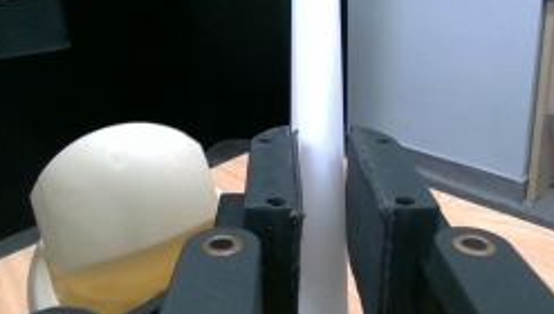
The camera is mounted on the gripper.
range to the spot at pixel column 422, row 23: 1.66 m
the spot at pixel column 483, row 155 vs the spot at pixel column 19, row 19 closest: the spot at pixel column 19, row 19
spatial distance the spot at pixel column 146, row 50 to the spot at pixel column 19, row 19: 1.41 m
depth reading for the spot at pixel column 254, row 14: 1.75 m
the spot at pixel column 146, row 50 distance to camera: 1.54 m
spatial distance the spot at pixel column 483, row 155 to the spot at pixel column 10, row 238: 1.54 m
